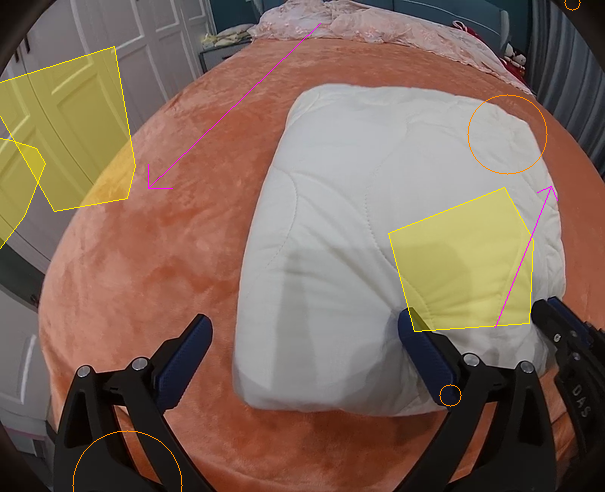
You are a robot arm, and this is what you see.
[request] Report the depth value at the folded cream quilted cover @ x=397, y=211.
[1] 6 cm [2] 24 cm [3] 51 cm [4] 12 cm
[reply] [4]
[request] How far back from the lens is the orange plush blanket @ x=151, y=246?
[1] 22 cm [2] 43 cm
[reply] [1]
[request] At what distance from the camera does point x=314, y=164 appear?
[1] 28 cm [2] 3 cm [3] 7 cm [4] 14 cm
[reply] [4]
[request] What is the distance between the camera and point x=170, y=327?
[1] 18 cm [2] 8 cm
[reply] [1]
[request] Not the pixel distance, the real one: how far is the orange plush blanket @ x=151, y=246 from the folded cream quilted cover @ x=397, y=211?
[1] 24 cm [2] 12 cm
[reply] [1]
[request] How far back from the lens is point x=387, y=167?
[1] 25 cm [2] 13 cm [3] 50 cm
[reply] [2]
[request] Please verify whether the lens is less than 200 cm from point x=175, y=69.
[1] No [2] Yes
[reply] [2]
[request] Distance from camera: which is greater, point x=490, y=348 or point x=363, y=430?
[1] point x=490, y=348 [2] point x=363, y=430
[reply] [2]
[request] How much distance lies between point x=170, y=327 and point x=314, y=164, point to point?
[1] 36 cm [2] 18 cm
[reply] [2]
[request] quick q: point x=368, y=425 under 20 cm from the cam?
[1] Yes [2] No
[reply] [1]
